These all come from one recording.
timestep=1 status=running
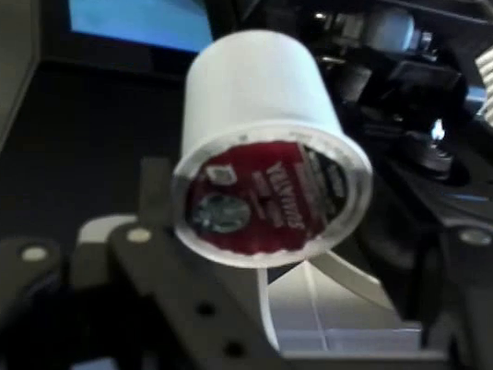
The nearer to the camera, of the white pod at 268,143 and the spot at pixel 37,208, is the white pod at 268,143.
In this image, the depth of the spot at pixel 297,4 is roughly 25.8 centimeters.
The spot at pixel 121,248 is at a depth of 12.0 centimeters.
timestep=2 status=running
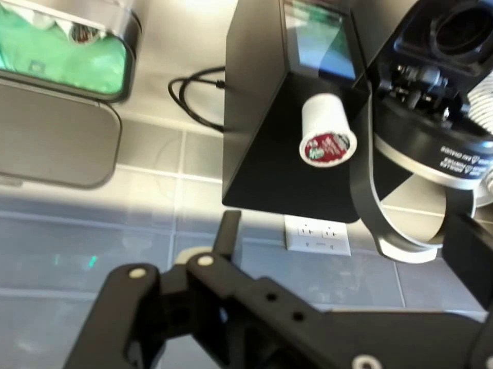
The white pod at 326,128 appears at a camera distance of 28.8 centimeters.
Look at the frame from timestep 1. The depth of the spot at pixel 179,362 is 9.2 centimeters.
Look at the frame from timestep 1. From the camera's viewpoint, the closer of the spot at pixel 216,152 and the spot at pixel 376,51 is the spot at pixel 216,152.
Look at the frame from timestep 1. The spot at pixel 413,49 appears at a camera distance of 28.6 centimeters.
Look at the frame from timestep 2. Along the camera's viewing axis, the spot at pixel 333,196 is 44.9 centimeters out.
